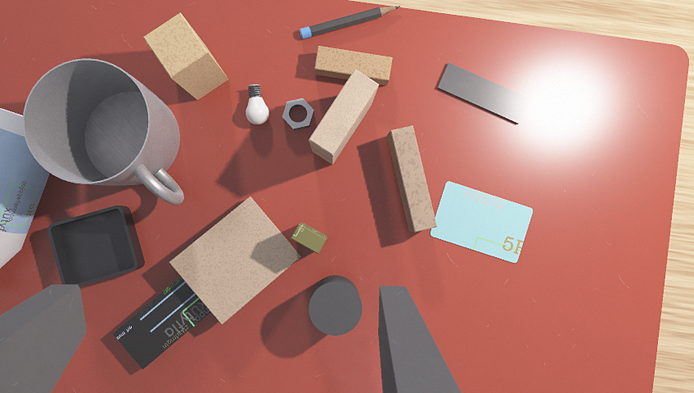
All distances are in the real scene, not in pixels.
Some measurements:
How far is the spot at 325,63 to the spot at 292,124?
6.2 centimeters
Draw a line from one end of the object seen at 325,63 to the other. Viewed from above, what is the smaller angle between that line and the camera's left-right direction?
9 deg
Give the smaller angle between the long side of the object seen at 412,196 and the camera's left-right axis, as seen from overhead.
77 deg
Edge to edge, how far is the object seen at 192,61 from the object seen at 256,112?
2.1 centimeters
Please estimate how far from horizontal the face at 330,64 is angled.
0 deg
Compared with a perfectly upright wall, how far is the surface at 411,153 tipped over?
90 deg
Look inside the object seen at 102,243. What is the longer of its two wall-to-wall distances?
6.3 centimeters
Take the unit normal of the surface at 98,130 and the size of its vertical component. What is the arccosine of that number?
0 deg
